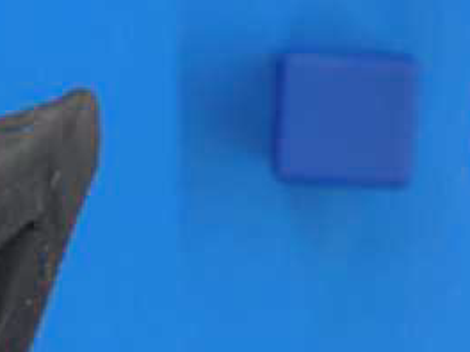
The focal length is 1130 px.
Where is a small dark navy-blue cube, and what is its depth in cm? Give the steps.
Position in the image: (346, 116)
Opposite edges: (273, 115), (418, 120)
Apparent size = sqrt((418 - 273)**2 + (120 - 115)**2) = 145 px
Physical size ~ 4.1 cm
Depth = focal length * physical size / apparent size = 1130 * 4.1 / 145 = 32.0 cm
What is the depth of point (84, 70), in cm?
35.5
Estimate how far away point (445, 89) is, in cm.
35.8
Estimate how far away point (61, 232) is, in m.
0.152
